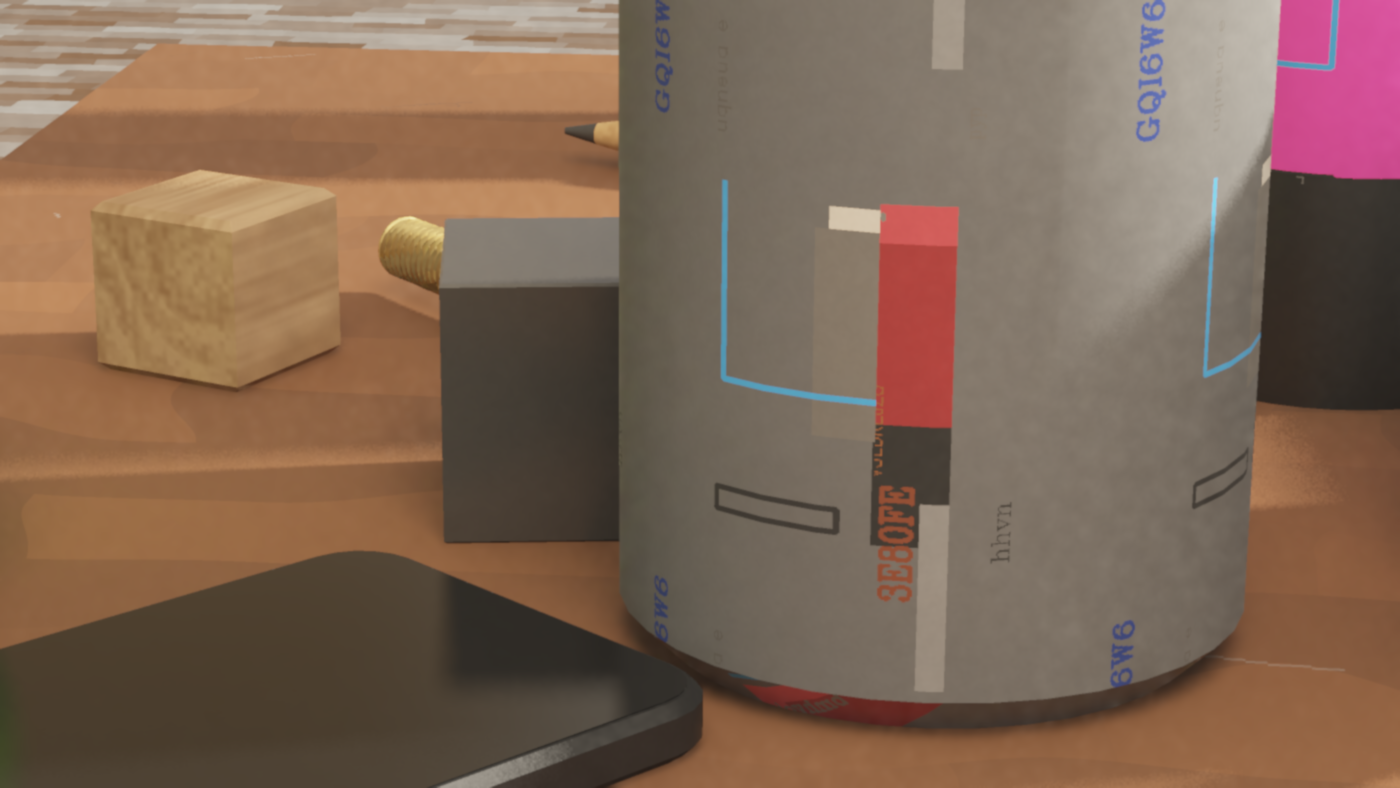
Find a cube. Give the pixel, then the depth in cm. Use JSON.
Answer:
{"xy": [216, 279], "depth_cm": 53.7}

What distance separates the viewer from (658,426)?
412 mm

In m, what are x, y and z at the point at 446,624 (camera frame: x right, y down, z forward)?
(-0.033, 0.030, 0.419)

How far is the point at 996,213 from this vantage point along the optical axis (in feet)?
1.251

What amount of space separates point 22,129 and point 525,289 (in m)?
3.507

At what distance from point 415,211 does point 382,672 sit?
10.76 inches

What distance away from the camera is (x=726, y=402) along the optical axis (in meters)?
0.400

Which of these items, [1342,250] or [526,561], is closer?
[526,561]

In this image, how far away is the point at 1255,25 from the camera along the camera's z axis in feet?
1.297

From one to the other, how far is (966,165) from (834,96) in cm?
1.8

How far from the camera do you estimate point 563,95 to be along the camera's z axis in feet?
2.551

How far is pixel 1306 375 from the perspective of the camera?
537 millimetres

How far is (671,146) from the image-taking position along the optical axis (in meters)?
0.398

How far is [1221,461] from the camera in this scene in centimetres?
40.9

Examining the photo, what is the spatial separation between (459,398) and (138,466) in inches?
2.68

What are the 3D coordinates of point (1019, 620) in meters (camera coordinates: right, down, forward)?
(0.040, 0.028, 0.397)

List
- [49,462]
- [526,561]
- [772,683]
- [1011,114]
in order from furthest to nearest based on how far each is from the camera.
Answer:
[49,462] > [526,561] > [772,683] > [1011,114]

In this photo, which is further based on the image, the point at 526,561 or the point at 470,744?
the point at 526,561
